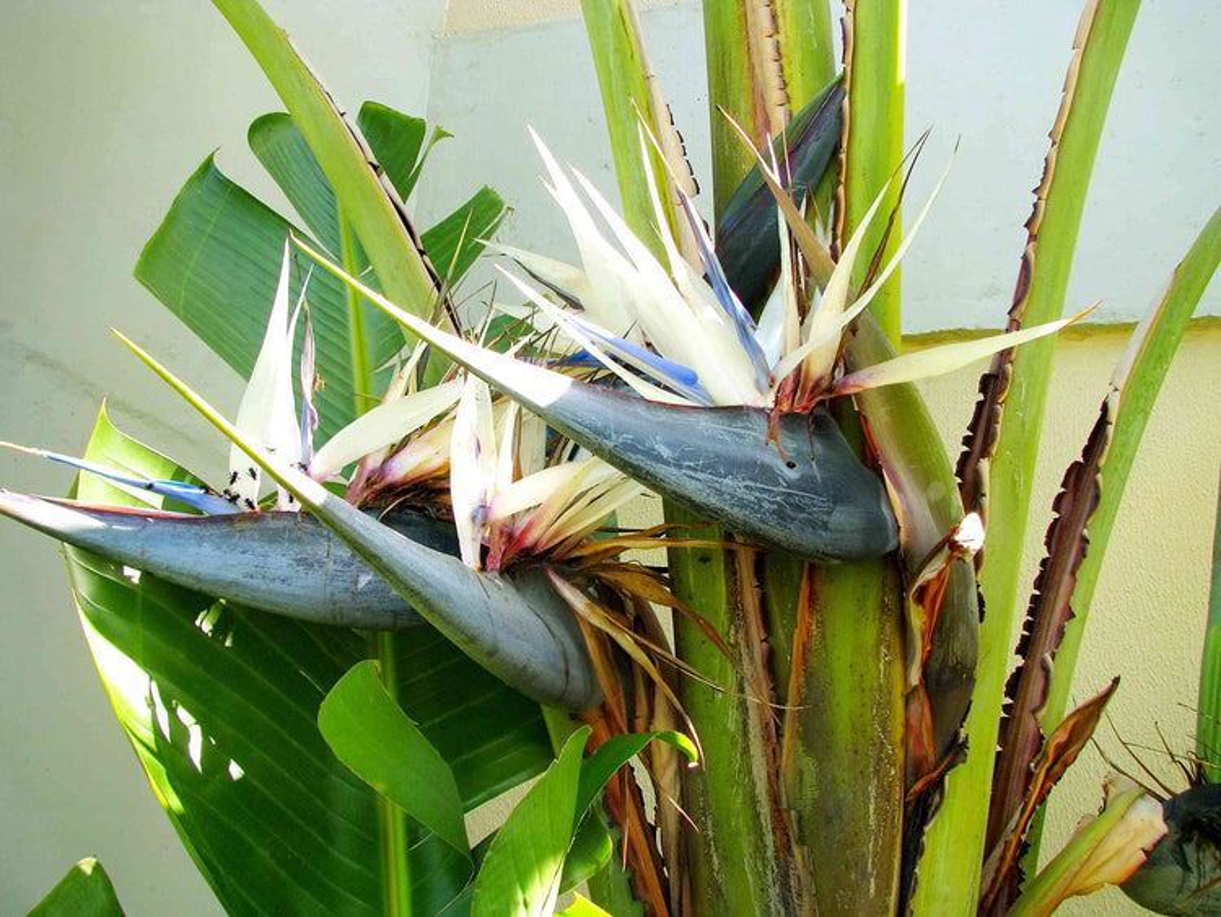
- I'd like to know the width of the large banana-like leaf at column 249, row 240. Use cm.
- around 27.1 centimetres
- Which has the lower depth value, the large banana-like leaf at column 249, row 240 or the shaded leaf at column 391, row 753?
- the shaded leaf
